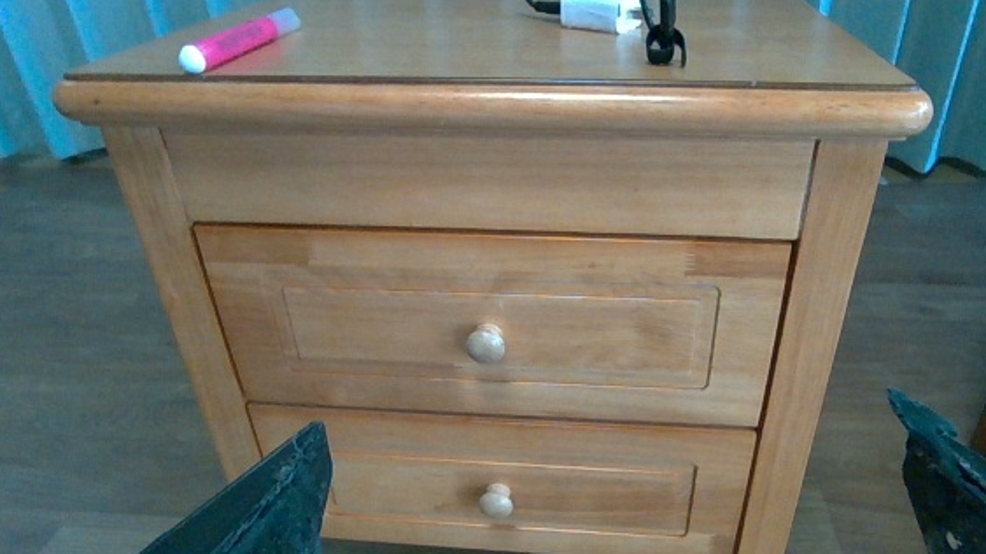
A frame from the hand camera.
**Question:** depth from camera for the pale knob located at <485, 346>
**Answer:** about 43.9 centimeters

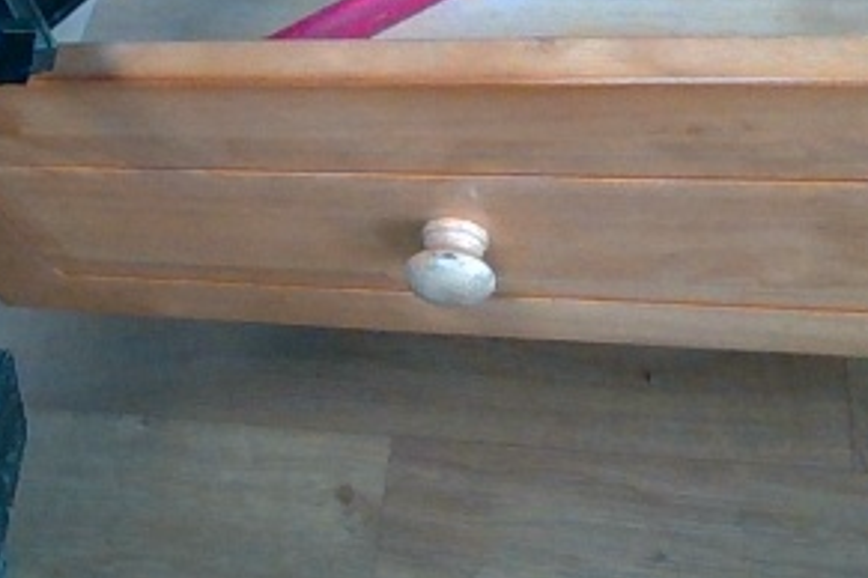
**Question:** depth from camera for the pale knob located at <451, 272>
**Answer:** about 31.5 centimeters

